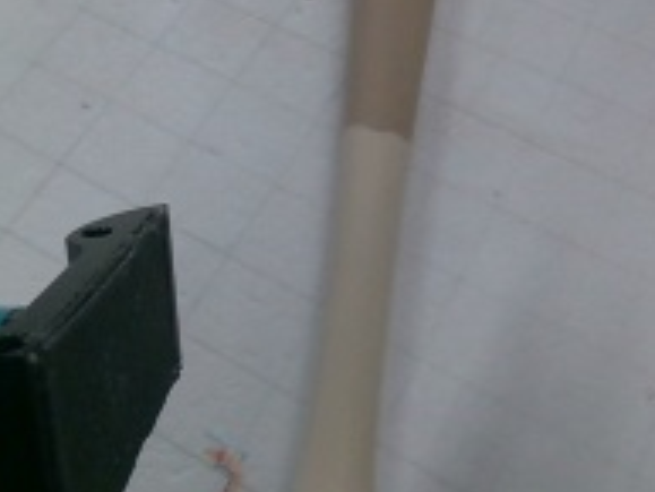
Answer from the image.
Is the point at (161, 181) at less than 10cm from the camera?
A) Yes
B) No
B) No
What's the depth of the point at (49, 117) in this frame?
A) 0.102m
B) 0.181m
B) 0.181m
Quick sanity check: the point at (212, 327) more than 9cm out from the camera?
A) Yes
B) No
A) Yes
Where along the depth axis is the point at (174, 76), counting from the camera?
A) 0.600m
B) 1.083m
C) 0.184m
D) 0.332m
C) 0.184m
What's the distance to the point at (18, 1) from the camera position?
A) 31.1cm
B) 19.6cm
B) 19.6cm
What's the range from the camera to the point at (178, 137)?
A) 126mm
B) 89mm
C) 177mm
C) 177mm
